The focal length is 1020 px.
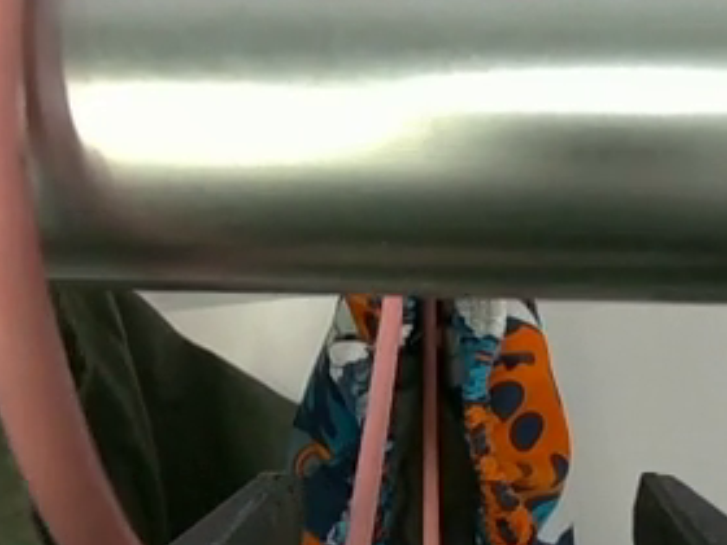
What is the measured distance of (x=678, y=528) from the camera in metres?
0.110

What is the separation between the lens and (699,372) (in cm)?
60.0

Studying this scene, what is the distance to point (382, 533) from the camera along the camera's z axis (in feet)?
0.801

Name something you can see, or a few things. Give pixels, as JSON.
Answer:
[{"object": "rail", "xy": [676, 123]}]

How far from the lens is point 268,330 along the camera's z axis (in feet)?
2.184

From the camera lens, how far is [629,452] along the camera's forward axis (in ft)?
1.899
